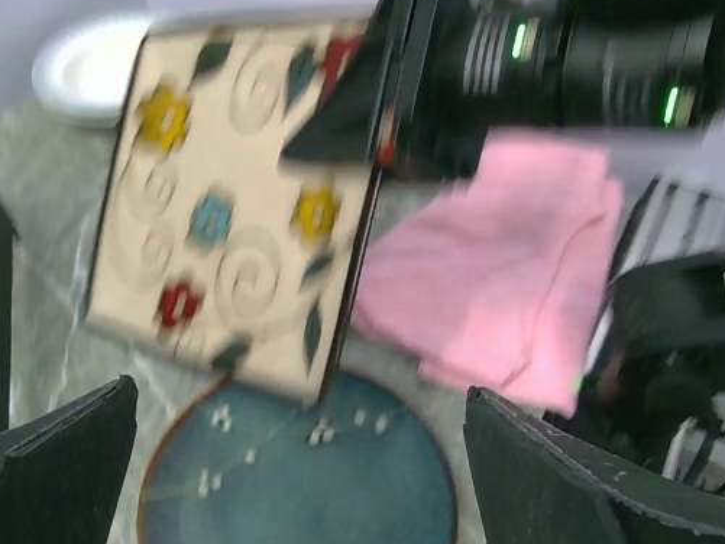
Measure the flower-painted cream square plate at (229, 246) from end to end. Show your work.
Actual span: about 21.4 cm
Opposite edges: (204, 366), (276, 22)
Span in the image = sqrt((276 - 204)^2 + (366 - 22)^2) = 351 px
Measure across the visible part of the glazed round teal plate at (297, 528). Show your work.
Actual span: about 20.9 cm
Opposite edges: (139, 539), (456, 511)
Span in the image = sqrt((456 - 139)^2 + (539 - 511)^2) = 318 px
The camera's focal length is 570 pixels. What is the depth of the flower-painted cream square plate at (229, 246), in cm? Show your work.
Distance from the camera = focal length * actual span / span in the image = 570 * 21.4 / 351 = 34.8 cm
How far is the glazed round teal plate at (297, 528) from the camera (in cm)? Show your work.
Distance from the camera = focal length * actual span / span in the image = 570 * 20.9 / 318 = 37.5 cm
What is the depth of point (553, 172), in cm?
55.6
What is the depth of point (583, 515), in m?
0.082
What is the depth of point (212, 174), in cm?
36.0
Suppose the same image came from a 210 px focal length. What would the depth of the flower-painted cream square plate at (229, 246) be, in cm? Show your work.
Distance from the camera = focal length * actual span / span in the image = 210 * 21.4 / 351 = 12.8 cm
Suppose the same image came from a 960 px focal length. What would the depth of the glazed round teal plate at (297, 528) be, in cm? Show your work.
Distance from the camera = focal length * actual span / span in the image = 960 * 20.9 / 318 = 63.1 cm
